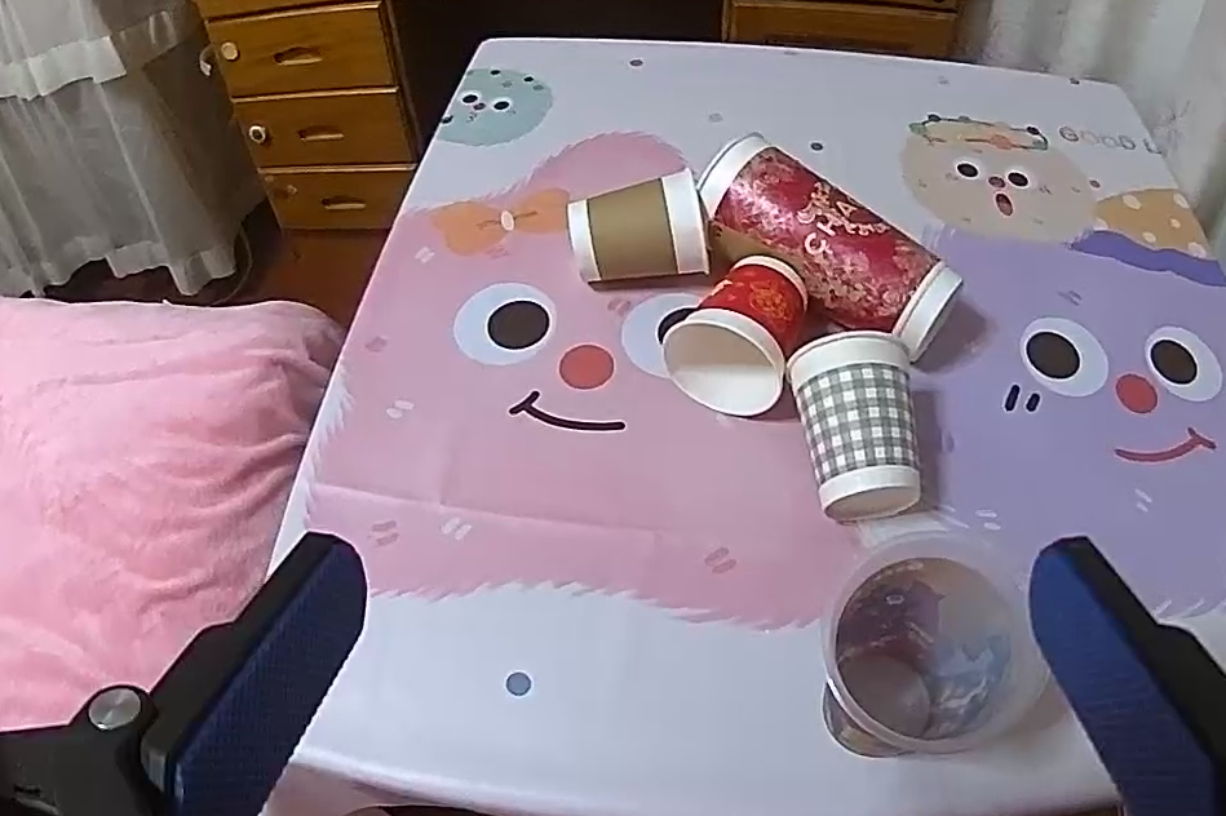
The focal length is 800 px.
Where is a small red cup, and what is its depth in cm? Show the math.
Pixel: (725, 353)
Edges: (691, 396), (804, 285)
Size in the image = sqrt((804 - 691)^2 + (396 - 285)^2) = 158 px
Actual size ≈ 9.6 cm
Depth = focal length * actual size / size in the image = 800 * 9.6 / 158 = 48.6 cm
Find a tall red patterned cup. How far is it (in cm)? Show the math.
Pixel: (876, 283)
Edges: (706, 169), (940, 325)
Size in the image = sqrt((940 - 706)^2 + (325 - 169)^2) = 281 px
Actual size ≈ 17.8 cm
Depth = focal length * actual size / size in the image = 800 * 17.8 / 281 = 50.7 cm
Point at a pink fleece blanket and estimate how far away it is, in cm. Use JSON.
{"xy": [44, 435], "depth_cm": 56.4}
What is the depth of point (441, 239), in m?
0.58
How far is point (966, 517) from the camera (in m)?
0.44
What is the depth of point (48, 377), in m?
0.61
